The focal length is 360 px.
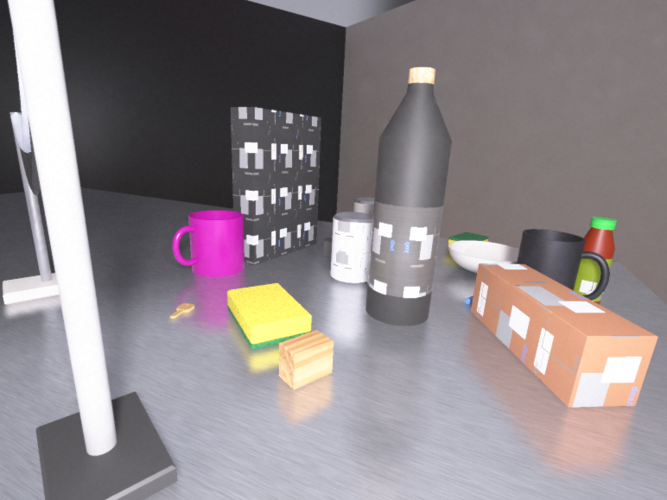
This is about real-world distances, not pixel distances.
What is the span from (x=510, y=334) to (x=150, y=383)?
38.8 centimetres

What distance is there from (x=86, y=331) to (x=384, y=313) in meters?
0.334

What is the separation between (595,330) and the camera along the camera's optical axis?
323 mm

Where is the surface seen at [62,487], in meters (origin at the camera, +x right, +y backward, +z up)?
(-0.163, -0.219, -0.143)

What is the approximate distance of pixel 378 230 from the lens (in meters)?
0.456

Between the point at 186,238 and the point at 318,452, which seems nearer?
the point at 318,452

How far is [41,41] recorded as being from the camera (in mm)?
175

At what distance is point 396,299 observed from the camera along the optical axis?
0.460m

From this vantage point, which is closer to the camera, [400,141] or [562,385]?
[562,385]

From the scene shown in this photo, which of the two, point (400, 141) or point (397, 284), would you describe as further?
point (397, 284)

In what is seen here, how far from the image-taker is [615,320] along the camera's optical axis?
344 mm

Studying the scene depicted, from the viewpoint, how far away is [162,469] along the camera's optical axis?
234mm

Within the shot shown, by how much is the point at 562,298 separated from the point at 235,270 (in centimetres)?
47.5

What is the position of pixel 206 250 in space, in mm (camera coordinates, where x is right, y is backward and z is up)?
(-206, -590, 0)

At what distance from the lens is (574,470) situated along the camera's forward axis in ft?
0.874

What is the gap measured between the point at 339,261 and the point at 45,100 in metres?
0.450

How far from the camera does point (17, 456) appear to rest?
0.255 meters
